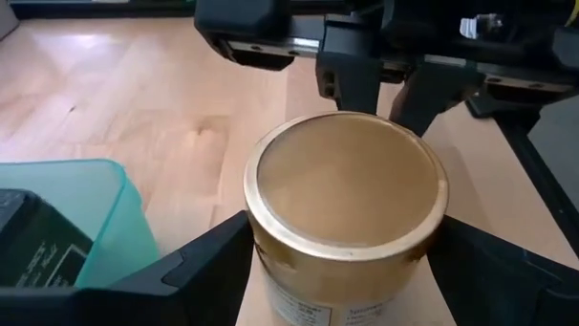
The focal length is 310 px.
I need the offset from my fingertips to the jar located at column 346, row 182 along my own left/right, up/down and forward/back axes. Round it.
0 inches right, 1 inch up, 1 inch back
